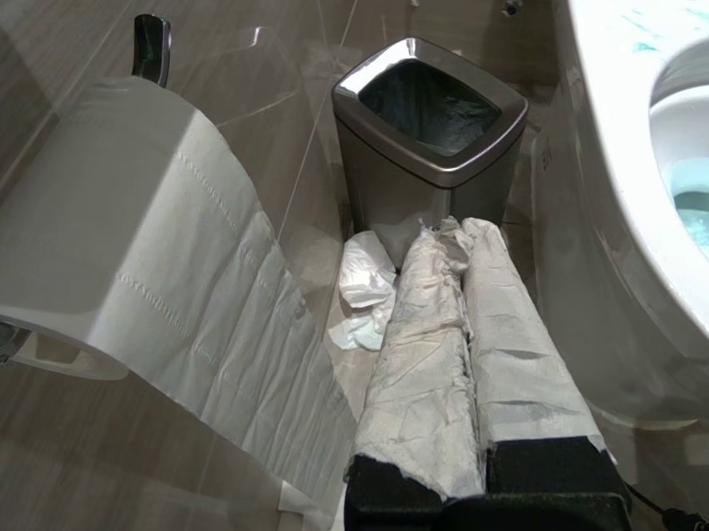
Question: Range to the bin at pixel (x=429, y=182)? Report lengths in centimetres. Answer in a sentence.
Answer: That's 64.2 cm.

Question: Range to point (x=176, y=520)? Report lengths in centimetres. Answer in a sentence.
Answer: That's 45.8 cm.

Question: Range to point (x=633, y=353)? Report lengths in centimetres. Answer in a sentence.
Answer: That's 46.7 cm.

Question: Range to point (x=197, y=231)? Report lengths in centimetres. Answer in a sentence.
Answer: That's 23.5 cm.

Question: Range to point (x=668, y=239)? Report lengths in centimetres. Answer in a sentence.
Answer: That's 39.4 cm.

